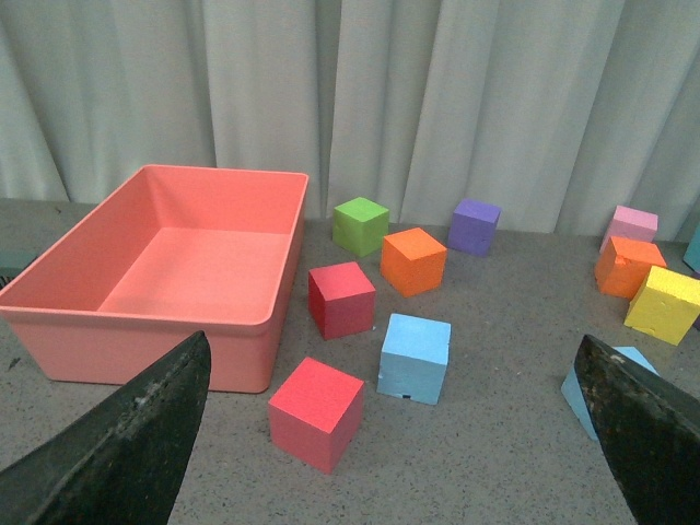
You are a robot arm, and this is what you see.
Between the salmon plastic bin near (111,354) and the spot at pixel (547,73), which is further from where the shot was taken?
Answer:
The spot at pixel (547,73).
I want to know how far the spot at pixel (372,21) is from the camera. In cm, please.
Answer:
58 cm.
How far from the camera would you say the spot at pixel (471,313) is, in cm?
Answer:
56 cm.
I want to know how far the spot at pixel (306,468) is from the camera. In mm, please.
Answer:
370 mm.
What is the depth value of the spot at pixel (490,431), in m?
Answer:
0.41 m.
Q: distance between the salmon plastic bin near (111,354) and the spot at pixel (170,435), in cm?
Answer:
37 cm.
